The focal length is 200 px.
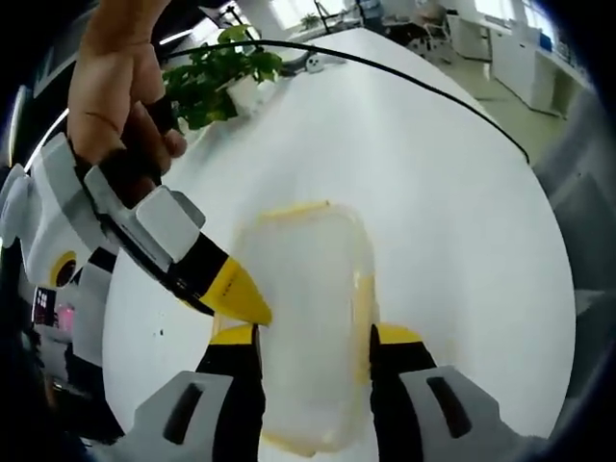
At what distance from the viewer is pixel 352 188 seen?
0.235 m

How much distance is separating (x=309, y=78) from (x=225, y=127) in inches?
11.66

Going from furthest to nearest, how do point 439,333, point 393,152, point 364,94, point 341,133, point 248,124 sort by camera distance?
point 248,124, point 364,94, point 341,133, point 393,152, point 439,333

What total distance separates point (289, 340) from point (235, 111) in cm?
53.2

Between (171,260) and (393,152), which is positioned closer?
(171,260)

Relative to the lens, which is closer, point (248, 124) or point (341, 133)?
point (341, 133)

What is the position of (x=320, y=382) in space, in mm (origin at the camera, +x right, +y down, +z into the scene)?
(6, 137, 149)

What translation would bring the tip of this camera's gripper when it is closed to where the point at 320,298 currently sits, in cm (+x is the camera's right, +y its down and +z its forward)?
(0.9, 1.4, 6.5)

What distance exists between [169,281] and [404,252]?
201mm

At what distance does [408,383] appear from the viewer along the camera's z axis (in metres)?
0.050

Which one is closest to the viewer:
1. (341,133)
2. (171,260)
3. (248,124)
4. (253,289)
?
(171,260)

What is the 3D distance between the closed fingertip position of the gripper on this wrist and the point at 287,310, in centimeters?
8.1

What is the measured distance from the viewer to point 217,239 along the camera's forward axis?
11.39 inches

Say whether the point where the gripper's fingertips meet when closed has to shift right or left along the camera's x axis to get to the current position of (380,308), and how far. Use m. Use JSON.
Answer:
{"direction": "right", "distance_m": 0.062}

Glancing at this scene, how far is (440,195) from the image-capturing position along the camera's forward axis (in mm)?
187

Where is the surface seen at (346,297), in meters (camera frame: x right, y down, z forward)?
(0.030, 0.061, 0.181)

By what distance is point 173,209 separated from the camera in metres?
0.074

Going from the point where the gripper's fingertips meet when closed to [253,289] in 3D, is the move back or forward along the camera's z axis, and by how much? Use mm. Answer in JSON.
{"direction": "back", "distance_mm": 22}

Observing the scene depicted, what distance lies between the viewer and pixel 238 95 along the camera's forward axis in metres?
0.399

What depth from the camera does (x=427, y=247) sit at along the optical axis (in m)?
0.171

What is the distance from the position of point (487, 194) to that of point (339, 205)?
0.583ft

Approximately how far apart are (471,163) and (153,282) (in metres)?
0.581

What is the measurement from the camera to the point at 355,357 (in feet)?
0.495

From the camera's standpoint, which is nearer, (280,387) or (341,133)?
(280,387)

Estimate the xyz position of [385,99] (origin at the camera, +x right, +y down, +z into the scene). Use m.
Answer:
(0.133, -0.242, 0.301)

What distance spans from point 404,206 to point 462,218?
0.065m

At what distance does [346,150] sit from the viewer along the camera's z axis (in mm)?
270
